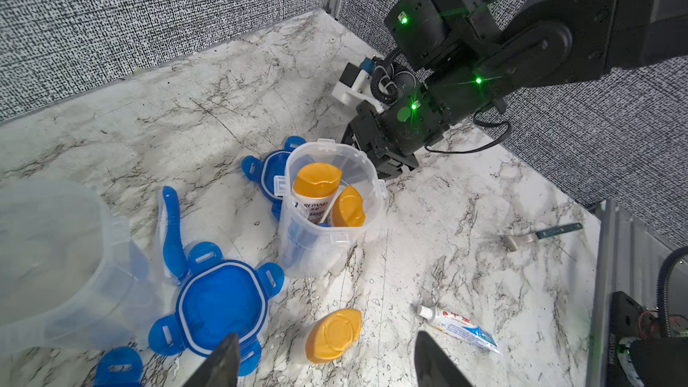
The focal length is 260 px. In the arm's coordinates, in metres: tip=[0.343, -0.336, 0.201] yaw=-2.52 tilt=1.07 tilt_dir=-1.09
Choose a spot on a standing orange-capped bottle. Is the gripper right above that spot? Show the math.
Standing orange-capped bottle: pixel (334, 334)
Where the gripper would land: (273, 365)
Offset right in the picture ≈ 0.027 m
Offset up in the picture ≈ 0.012 m
Picture right, in the arm's axes = (cos(yaw), sin(yaw)) = (cos(-2.52), sin(-2.52)) = (-0.813, -0.582)
Picture up, in the arm's axes = (-sin(yaw), cos(yaw)) = (0.582, -0.813)
Move = offset right · picture right + offset up · picture up = 0.027 · (-0.813, -0.582) + 0.012 · (0.582, -0.813) = (-0.015, -0.025) m
New position = tip + move = (0.343, -0.336) + (-0.015, -0.025) = (0.328, -0.361) m
Distance to move = √((-0.015)² + (-0.025)²) = 0.029 m
Lined up (within 0.02 m)? 0.029 ≥ 0.02, so no
